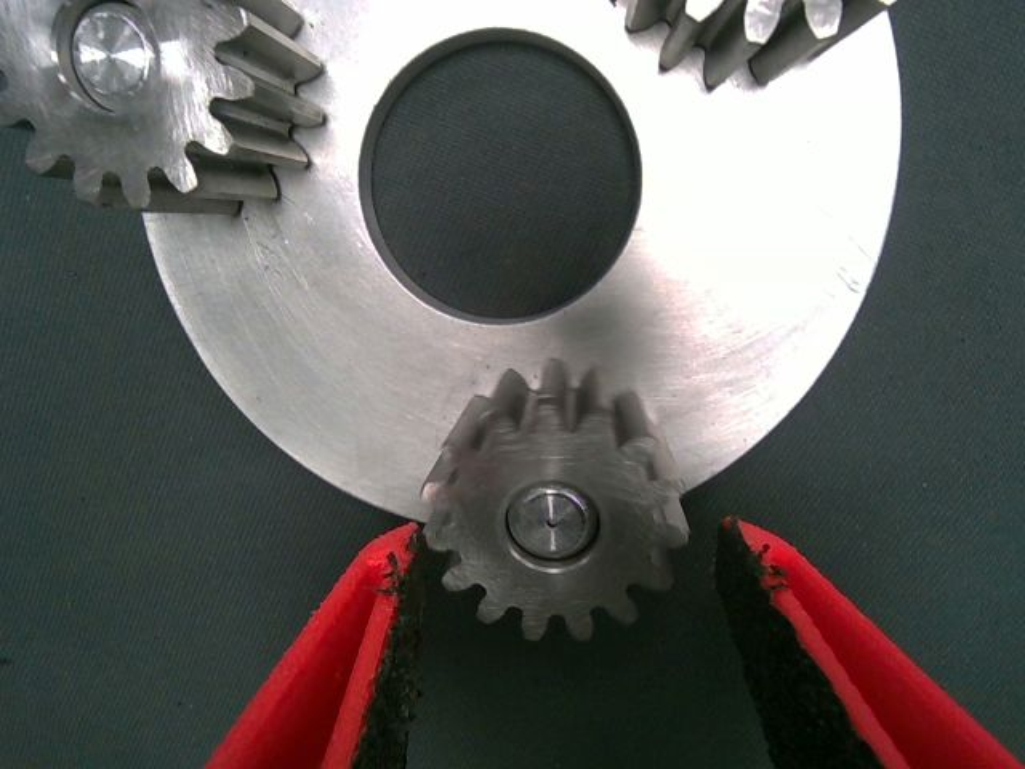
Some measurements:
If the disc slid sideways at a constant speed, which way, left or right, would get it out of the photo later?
Left

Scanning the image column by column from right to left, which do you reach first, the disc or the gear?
The disc

